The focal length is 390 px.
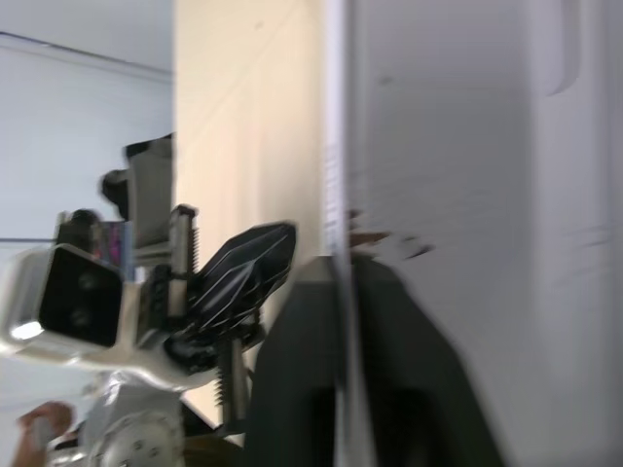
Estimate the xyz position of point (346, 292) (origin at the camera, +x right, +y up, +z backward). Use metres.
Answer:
(0.008, -0.012, -0.079)

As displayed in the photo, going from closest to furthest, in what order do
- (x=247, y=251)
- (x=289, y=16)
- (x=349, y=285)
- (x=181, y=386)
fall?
(x=349, y=285), (x=247, y=251), (x=181, y=386), (x=289, y=16)

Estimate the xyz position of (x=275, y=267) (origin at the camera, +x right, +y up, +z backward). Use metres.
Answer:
(-0.012, -0.014, -0.155)

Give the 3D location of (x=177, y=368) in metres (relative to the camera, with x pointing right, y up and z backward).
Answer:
(-0.066, -0.070, -0.197)

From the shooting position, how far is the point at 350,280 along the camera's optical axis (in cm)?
8.0

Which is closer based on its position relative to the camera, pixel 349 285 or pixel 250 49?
pixel 349 285

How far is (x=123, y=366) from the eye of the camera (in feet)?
0.60

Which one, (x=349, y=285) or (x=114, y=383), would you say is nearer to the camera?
(x=349, y=285)

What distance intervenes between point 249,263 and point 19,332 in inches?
3.55

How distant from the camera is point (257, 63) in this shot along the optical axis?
359mm

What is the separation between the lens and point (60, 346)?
15.7 cm

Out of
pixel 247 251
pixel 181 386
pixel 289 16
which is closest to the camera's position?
pixel 247 251

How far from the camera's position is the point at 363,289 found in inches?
2.98

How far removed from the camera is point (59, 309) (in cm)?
15.3

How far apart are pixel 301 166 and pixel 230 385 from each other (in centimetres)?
17.2

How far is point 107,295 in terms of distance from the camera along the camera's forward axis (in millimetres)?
176

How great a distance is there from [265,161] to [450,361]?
12.04 inches

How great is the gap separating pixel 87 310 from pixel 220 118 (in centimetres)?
33.2

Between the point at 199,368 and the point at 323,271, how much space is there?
0.15m

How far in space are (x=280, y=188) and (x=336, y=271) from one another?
247 millimetres

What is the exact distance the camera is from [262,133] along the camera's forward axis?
0.35 metres

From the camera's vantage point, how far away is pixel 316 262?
0.09 m

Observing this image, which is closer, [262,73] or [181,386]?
[181,386]
